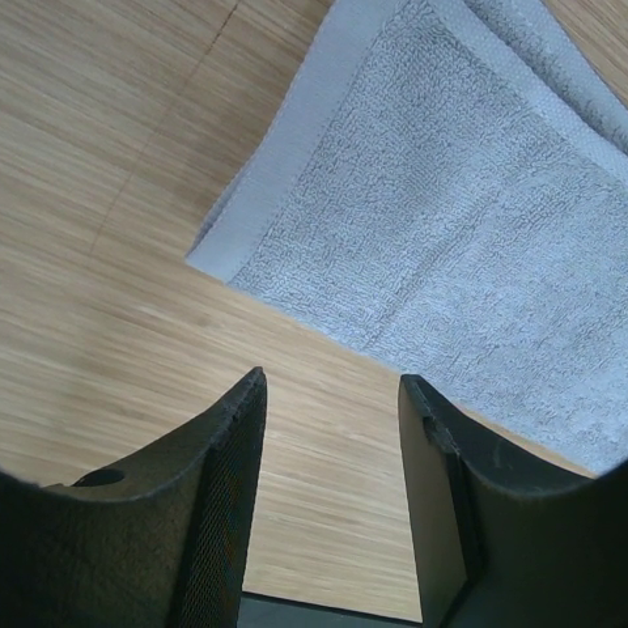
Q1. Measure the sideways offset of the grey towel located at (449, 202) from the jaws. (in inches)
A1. Right 1.6 inches.

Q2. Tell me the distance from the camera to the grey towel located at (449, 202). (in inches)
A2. About 7.1 inches.

